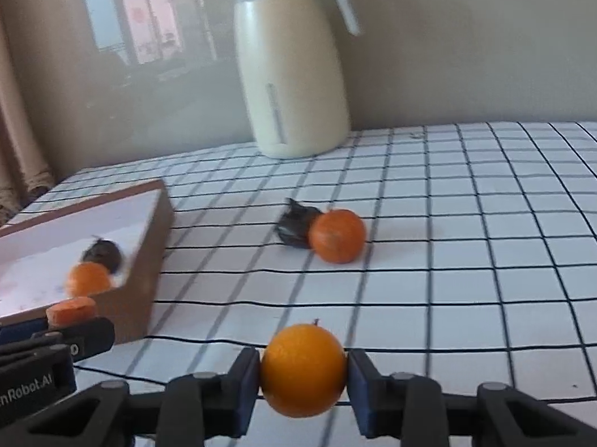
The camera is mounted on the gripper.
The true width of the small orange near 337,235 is 43 mm.
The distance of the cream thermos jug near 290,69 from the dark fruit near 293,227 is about 245 mm.
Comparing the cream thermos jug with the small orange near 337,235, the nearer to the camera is the small orange.
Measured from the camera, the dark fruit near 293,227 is 344 mm away.
